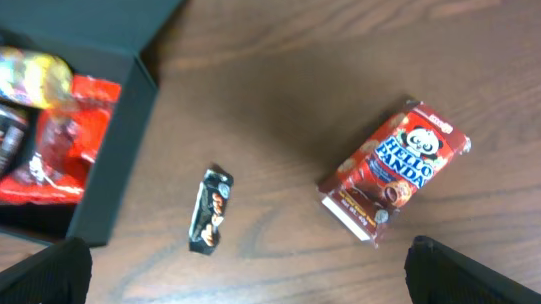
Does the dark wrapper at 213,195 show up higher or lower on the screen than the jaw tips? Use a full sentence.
In the frame, the dark wrapper at 213,195 appears higher than the jaw tips.

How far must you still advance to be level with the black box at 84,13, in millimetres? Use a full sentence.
Looking down the gripper's axis, the fingertips are behind the black box at 84,13 by 275 mm.

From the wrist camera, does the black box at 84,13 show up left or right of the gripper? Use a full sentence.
To grasp the black box at 84,13, the jaws have to slide left.

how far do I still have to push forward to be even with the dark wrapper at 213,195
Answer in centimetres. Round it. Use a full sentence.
The approach depth from the fingertips to the dark wrapper at 213,195 is about 20 cm.

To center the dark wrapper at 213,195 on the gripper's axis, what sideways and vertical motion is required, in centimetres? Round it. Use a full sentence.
Aligning the claw with the dark wrapper at 213,195 in the tool frame takes 3 cm to the left and 11 cm down.

